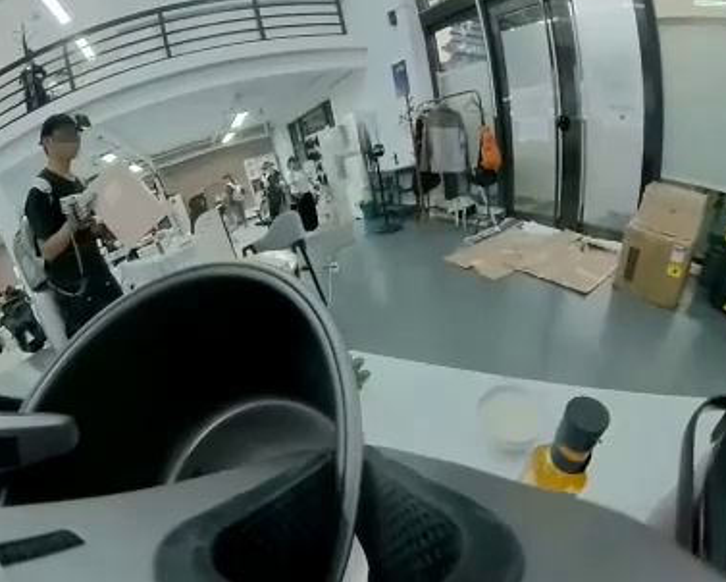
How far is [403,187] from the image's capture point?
3.86m

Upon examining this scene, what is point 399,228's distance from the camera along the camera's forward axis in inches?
142.47

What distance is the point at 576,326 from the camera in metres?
1.54

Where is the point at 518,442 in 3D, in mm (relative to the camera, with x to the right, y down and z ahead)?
(194, 185, 311)

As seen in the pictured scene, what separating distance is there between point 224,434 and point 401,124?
4.18 meters

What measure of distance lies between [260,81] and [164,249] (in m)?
2.80

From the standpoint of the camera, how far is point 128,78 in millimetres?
2181

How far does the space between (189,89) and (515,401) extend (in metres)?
4.06

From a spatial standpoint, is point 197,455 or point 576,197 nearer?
point 197,455

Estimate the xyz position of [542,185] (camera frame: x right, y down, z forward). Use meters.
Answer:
(1.875, -1.103, 2.710)

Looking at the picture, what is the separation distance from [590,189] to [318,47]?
11.907 ft

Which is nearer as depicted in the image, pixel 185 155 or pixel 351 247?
pixel 351 247

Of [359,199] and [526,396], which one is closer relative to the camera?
[526,396]

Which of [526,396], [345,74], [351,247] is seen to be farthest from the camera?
[345,74]

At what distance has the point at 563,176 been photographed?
2.47 metres

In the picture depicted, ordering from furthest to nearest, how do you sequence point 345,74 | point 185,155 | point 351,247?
point 185,155
point 345,74
point 351,247

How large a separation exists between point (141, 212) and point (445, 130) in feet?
10.23

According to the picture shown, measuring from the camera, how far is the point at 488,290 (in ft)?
6.77

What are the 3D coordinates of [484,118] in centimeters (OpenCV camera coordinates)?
(123.1, -173.9, 259.9)

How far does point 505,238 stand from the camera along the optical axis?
276.0 cm

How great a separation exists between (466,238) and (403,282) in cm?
105.7

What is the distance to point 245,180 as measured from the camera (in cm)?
545.0

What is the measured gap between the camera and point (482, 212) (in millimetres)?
3185
